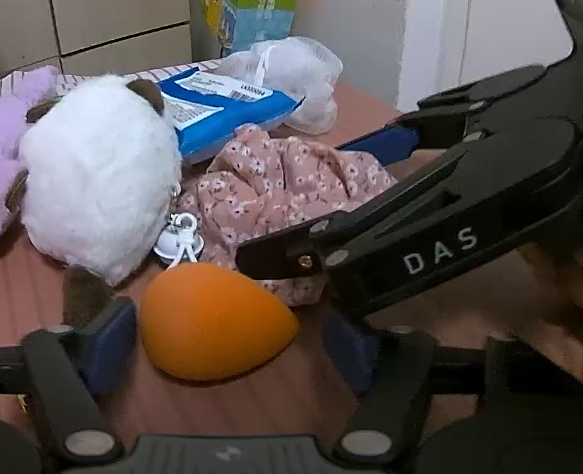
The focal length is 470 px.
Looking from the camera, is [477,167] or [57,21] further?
[57,21]

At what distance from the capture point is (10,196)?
169 mm

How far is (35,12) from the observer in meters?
0.807

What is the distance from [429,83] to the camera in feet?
2.322

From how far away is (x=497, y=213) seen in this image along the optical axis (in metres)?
0.129

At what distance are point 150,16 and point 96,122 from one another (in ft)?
3.284

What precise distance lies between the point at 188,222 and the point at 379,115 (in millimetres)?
206

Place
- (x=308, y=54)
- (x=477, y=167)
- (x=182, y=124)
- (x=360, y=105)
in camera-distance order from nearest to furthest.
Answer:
(x=477, y=167)
(x=182, y=124)
(x=308, y=54)
(x=360, y=105)

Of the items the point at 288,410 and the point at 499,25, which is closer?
the point at 288,410

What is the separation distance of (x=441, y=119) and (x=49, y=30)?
0.956 m

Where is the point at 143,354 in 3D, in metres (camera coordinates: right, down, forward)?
(-0.054, 0.045, 0.167)

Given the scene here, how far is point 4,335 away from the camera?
0.163 m

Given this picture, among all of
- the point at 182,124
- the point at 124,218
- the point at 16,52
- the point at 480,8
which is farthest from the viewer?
the point at 16,52

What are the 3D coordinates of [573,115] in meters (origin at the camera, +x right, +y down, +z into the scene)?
(0.098, -0.038, 0.136)

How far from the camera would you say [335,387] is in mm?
163

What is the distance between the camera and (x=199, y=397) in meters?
0.155

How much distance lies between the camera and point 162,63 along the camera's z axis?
1.098 metres

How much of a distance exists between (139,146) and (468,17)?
69.0cm

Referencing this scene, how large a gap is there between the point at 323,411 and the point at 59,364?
0.318 feet

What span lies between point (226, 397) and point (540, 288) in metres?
0.154

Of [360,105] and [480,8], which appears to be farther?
[480,8]

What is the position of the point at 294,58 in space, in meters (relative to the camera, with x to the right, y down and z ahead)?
(0.004, -0.115, 0.290)

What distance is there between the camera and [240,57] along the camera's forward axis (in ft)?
1.034
